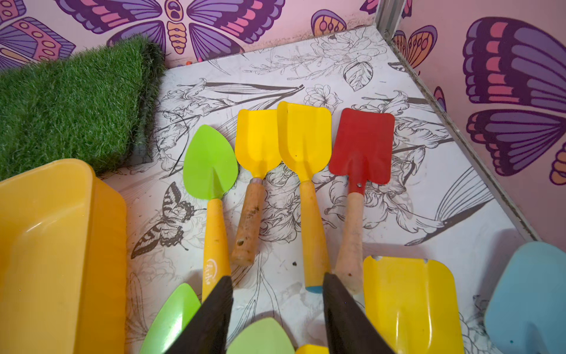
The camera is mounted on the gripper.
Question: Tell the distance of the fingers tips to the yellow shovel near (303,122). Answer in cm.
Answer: Approximately 20.2cm.

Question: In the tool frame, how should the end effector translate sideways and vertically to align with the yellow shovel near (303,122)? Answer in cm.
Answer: Right 3.1cm; up 2.8cm.

